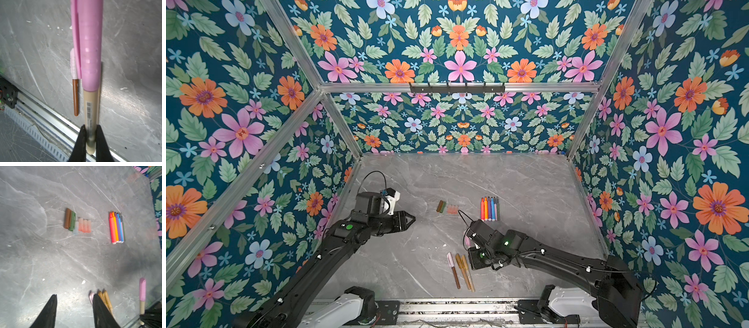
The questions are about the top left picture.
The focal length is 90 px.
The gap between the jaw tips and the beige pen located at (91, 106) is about 0.04 metres.
